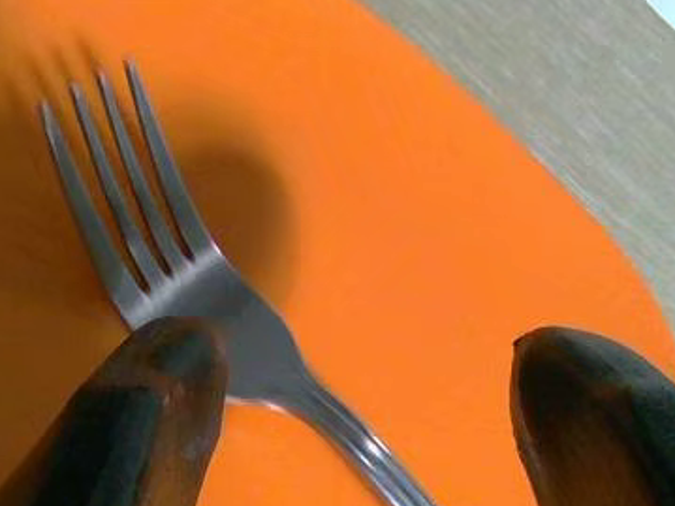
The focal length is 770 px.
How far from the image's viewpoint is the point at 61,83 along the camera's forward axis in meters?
0.142

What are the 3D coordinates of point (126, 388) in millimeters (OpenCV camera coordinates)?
(-21, 14, 76)

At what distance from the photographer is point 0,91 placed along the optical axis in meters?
0.135

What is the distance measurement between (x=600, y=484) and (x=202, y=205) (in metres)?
0.095

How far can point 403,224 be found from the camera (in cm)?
18.0

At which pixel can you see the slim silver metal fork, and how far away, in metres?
(192,294), 0.138 metres

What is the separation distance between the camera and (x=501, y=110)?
0.238 m

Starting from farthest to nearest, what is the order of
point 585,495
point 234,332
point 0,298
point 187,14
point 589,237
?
point 589,237 → point 187,14 → point 234,332 → point 0,298 → point 585,495

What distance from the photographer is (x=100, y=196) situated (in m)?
0.137

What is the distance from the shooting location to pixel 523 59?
258 millimetres

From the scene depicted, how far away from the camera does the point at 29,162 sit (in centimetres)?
13.2

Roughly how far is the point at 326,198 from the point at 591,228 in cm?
8.9

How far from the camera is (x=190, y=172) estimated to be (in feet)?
0.495

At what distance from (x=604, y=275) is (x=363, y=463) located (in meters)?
0.103

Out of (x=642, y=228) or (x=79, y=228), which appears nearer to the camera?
(x=79, y=228)

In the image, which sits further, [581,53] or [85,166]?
[581,53]

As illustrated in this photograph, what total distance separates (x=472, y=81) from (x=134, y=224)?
133 mm

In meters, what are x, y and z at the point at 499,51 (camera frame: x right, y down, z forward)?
(0.052, -0.065, 0.252)
